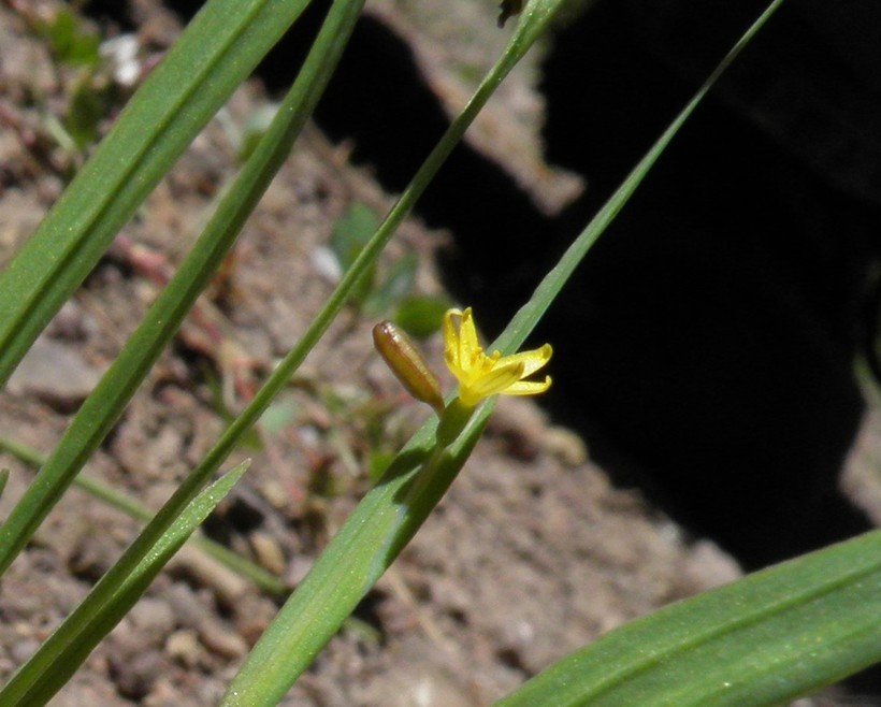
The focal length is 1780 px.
**How far away does the seed capsule sit from the point where this was shot in cm? Round it.**
About 18 cm.

**What is the depth value of the yellow flower in cm? Round it.**
About 17 cm.

**What's the z-distance of the yellow petal at x=490, y=384 from the camera in cm? Round it.**
About 17 cm.

